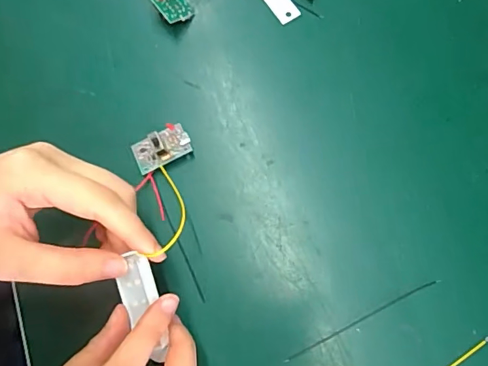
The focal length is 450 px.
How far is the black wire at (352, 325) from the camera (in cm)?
27.4
